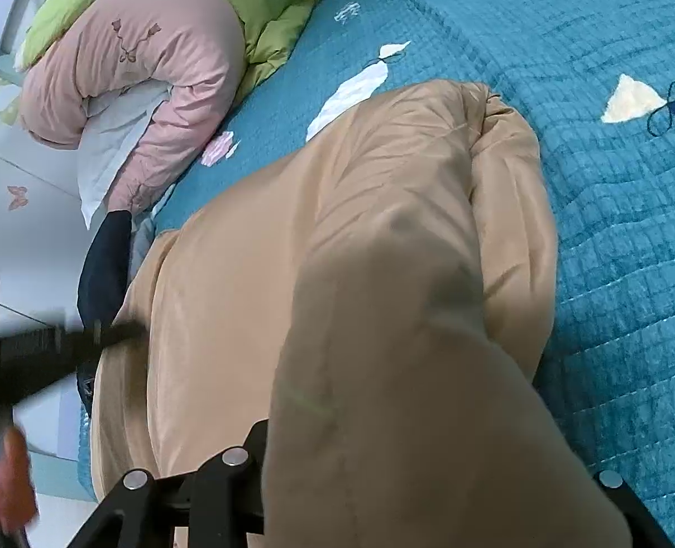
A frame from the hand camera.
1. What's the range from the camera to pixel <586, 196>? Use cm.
10.6 cm
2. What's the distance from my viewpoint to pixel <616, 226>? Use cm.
9.3 cm
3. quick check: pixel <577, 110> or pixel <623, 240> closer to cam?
pixel <623, 240>
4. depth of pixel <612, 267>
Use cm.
9.1 cm
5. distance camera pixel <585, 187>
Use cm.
10.7 cm
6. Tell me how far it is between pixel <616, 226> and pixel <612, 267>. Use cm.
1.6 cm
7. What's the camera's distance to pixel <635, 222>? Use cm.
8.8 cm
